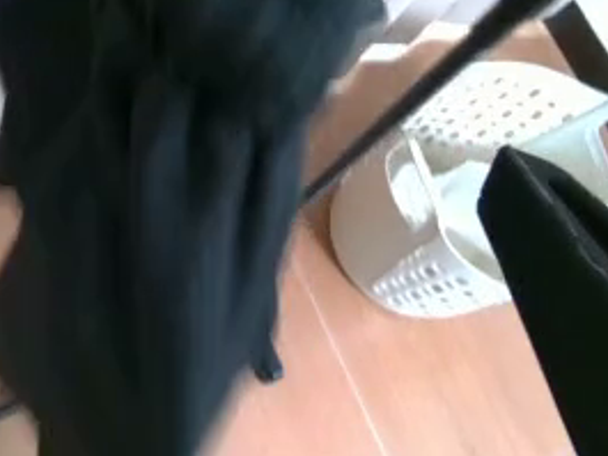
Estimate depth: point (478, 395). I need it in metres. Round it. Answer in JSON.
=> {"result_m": 1.4}
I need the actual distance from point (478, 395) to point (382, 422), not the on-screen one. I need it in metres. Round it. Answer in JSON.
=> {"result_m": 0.2}
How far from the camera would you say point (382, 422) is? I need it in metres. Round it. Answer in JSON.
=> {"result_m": 1.3}
